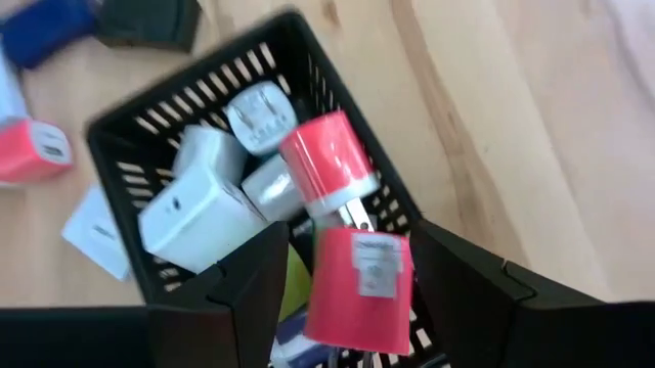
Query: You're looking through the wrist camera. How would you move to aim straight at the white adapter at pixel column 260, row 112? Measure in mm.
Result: 42 millimetres to the left and 32 millimetres up
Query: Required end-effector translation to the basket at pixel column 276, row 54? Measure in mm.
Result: 35 millimetres to the left, 58 millimetres up and 76 millimetres forward
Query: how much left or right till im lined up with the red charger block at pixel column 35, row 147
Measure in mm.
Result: 175 millimetres to the left
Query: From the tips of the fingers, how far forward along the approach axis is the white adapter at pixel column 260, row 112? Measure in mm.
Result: 62 millimetres
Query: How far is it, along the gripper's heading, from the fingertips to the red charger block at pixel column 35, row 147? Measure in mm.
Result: 85 millimetres
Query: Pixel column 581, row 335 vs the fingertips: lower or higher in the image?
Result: lower
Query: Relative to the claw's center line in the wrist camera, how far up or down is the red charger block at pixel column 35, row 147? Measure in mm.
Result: 10 millimetres up
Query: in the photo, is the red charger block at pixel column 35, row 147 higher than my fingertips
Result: yes
